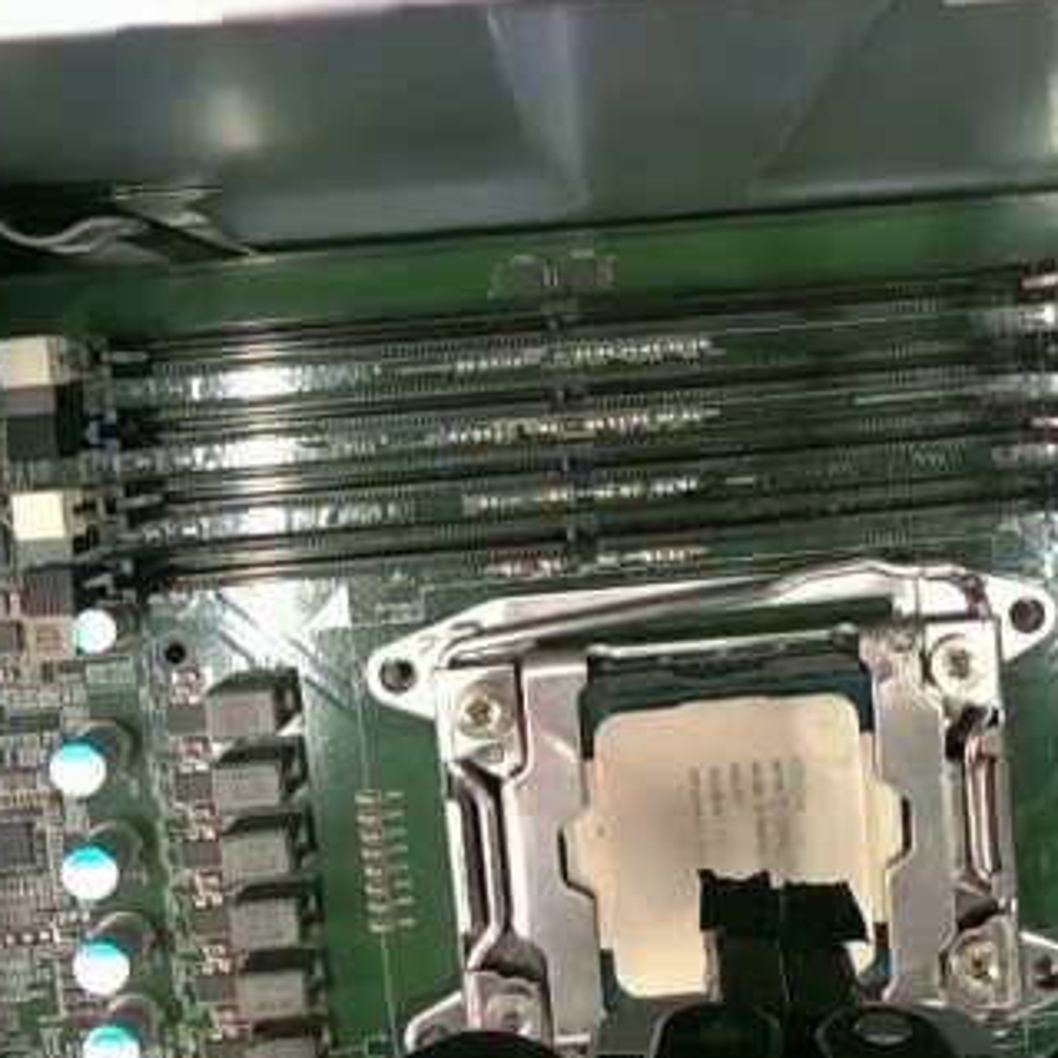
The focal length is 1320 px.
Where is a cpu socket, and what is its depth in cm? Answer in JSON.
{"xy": [800, 724], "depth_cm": 19.2}
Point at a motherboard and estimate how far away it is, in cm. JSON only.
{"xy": [48, 582], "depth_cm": 17.4}
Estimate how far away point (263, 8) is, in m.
0.044
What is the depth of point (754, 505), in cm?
19.7
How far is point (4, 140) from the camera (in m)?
0.127
